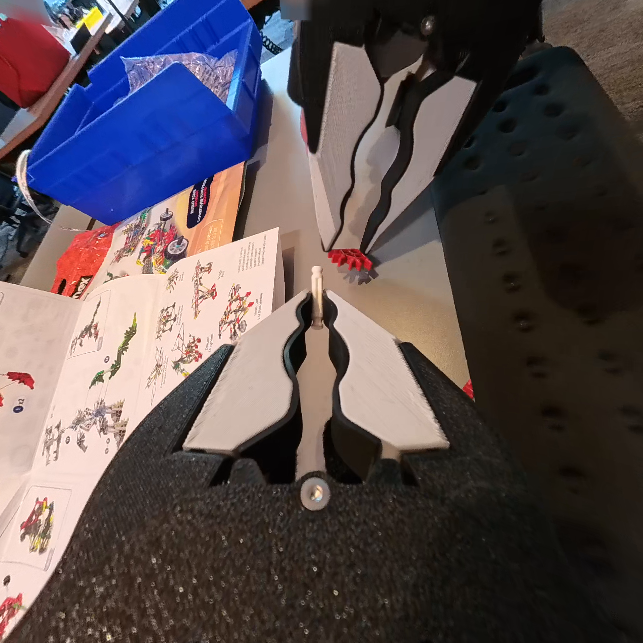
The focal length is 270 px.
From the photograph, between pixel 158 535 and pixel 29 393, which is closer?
pixel 158 535

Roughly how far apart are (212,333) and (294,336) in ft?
0.417

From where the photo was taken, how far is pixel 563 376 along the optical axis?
0.373ft

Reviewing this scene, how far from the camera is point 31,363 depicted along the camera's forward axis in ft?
0.933

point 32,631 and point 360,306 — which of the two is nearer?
point 32,631

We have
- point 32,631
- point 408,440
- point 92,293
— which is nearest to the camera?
point 32,631

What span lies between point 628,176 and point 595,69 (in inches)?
59.27

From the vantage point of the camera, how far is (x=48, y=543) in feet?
0.719

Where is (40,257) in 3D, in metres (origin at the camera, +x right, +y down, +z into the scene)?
(-0.511, -0.117, 0.491)

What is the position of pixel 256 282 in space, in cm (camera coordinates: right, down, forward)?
(-4.9, -3.0, 20.5)

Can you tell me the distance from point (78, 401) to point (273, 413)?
0.964 ft

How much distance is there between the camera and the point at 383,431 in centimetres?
6.6

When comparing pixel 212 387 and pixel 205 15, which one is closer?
pixel 212 387

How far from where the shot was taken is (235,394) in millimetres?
76

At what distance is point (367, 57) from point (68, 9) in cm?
360.4

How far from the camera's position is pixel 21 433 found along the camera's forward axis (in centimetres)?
26.7

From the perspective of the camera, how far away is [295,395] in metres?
0.076

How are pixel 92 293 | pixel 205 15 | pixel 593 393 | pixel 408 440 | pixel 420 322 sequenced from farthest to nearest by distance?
pixel 205 15 > pixel 92 293 > pixel 420 322 > pixel 593 393 > pixel 408 440

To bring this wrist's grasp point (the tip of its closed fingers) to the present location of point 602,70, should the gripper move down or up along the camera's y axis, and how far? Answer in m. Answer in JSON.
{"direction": "up", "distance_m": 0.906}

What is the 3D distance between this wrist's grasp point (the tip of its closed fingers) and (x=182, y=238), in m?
0.229

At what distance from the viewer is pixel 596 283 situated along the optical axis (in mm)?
120

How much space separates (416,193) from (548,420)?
0.130m

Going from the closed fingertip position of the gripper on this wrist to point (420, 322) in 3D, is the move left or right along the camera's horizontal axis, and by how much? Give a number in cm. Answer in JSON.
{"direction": "right", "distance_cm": 6.1}

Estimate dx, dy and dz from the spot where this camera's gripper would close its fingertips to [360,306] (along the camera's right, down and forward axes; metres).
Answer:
(0.027, 0.005, 0.035)

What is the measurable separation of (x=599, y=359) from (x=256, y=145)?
368mm

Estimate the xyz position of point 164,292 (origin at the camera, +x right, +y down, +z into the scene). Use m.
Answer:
(-0.149, -0.028, 0.255)

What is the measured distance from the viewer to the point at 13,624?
20.3 centimetres
